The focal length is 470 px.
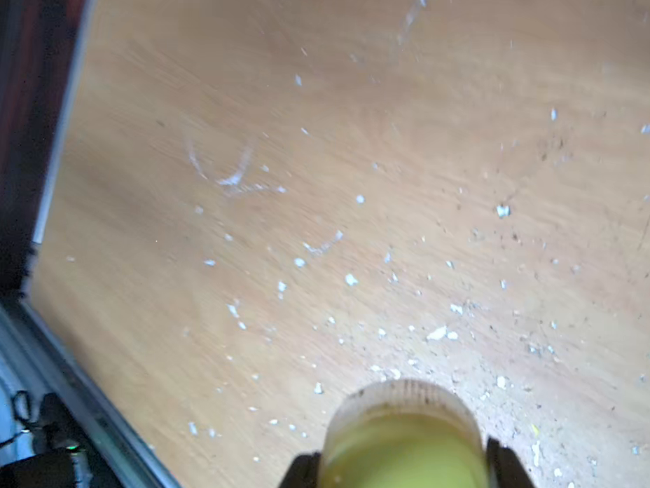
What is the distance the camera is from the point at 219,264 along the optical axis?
1.376 feet

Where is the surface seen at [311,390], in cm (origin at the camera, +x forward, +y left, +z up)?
(35.3, 0.7, -9.8)

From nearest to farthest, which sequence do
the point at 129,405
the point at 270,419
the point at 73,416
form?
the point at 270,419, the point at 129,405, the point at 73,416

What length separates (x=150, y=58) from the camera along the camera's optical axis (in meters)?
0.49

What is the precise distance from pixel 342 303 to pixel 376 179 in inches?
3.31

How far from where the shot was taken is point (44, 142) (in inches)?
27.75

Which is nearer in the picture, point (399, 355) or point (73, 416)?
point (399, 355)

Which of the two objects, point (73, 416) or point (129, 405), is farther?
point (73, 416)

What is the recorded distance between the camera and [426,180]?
29.0 centimetres

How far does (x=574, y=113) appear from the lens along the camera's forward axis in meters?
0.23

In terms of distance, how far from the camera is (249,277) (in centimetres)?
39.7

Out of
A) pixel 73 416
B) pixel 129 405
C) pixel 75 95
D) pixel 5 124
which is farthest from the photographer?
pixel 5 124

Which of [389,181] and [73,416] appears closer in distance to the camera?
[389,181]

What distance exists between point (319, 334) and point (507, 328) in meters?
0.14

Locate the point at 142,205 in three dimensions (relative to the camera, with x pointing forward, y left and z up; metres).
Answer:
(0.498, 0.178, 0.038)

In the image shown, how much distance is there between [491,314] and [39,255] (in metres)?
0.59

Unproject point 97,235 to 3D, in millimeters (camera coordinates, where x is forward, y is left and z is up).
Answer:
(555, 243, 12)

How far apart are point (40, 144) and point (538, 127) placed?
2.251ft

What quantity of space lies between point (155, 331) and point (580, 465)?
379 mm

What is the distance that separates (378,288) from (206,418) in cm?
20.9

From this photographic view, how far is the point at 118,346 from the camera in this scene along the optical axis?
1.710ft

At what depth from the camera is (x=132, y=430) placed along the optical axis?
0.50 m

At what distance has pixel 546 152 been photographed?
0.791 ft
